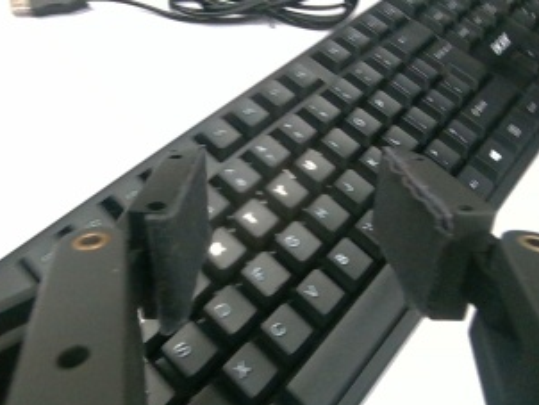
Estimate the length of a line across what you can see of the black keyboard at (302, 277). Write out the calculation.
Actual size: about 12.8 cm
Endpoints: (197, 126), (374, 381)
Size in pixels = sqrt((374 - 197)^2 + (381 - 126)^2) = 310 px
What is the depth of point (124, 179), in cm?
16.0
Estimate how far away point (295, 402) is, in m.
0.13
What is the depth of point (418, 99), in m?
0.20
